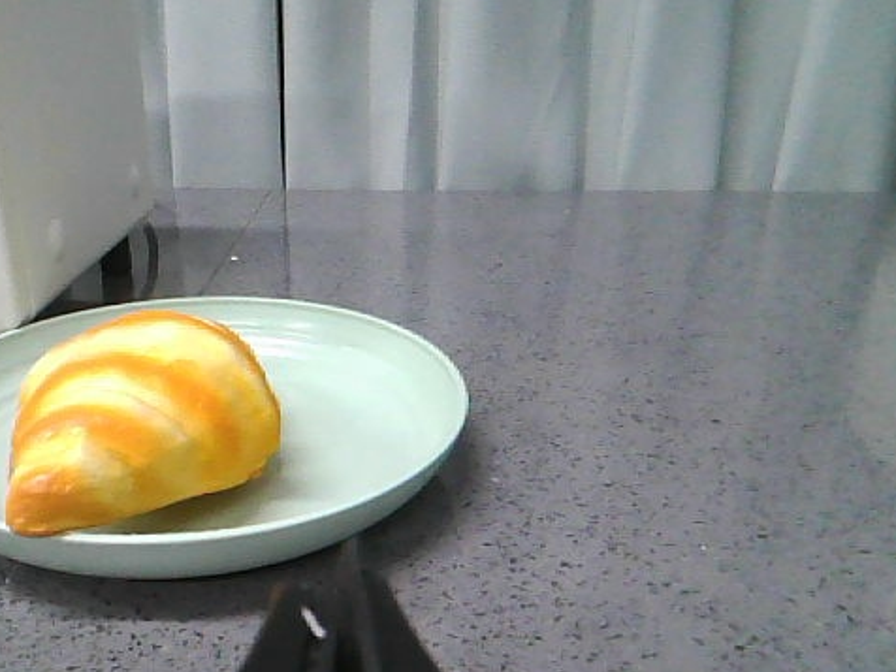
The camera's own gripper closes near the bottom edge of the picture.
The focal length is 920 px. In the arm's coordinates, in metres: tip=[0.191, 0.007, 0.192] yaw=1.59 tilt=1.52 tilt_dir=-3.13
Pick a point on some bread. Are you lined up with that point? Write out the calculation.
Bread: pixel (144, 422)
Spot straight below the gripper: below the image
Error right in the image ≈ -0.052 m
Error up in the image ≈ 0.139 m
Image right, in the arm's axes = (cos(yaw), sin(yaw)) = (cos(1.59), sin(1.59)) = (-0.019, 1.000)
Image up, in the arm's axes = (-sin(yaw), cos(yaw)) = (-1.000, -0.019)
Move = error right × image right + error up × image up = -0.052 × (-0.019, 1.000) + 0.139 × (-1.000, -0.019) = (-0.138, -0.055) m
New position = tip + move = (0.191, 0.007) + (-0.138, -0.055) = (0.053, -0.048) m
Length of the move = √((-0.138)² + (-0.055)²) = 0.149 m
Lined up (within 0.02 m)? 0.149 ≥ 0.02, so no
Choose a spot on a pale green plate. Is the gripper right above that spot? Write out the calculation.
Pale green plate: pixel (383, 409)
Spot straight below the gripper: below the image
Error right in the image ≈ 0.020 m
Error up in the image ≈ 0.236 m
Image right, in the arm's axes = (cos(yaw), sin(yaw)) = (cos(1.59), sin(1.59)) = (-0.019, 1.000)
Image up, in the arm's axes = (-sin(yaw), cos(yaw)) = (-1.000, -0.019)
Move = error right × image right + error up × image up = 0.020 × (-0.019, 1.000) + 0.236 × (-1.000, -0.019) = (-0.236, 0.016) m
New position = tip + move = (0.191, 0.007) + (-0.236, 0.016) = (-0.045, 0.023) m
Length of the move = √((-0.236)² + 0.016²) = 0.237 m
Lined up (within 0.02 m)? 0.237 ≥ 0.02, so no
